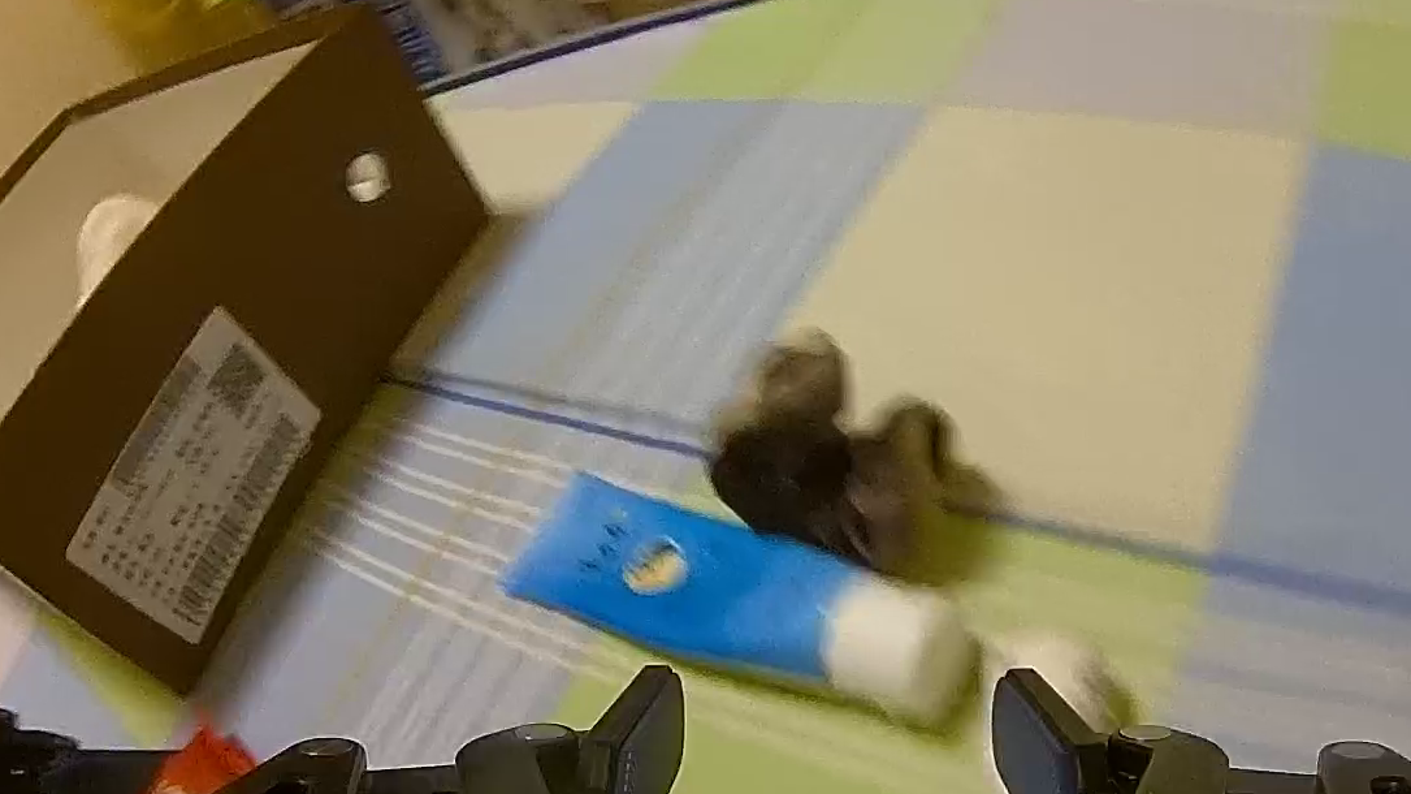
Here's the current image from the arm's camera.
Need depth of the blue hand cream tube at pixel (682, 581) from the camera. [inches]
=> 10.0 in, roughly.
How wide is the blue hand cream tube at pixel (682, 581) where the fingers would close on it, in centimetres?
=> About 3.6 cm.
